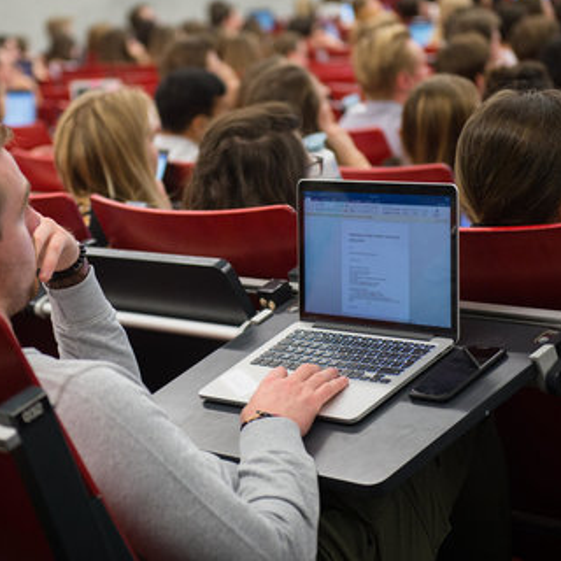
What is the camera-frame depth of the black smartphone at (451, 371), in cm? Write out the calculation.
Edge pixels: (420, 401), (491, 346)
Real size across the view ≈ 15.0 cm
Size in pixels = √((491 - 420)² + (401 - 346)²) = 90 px
Focal length ≈ 1010 px
Distance from the camera = focal length × real size / size in pixels = 1010 × 15.0 / 90 = 168.3 cm
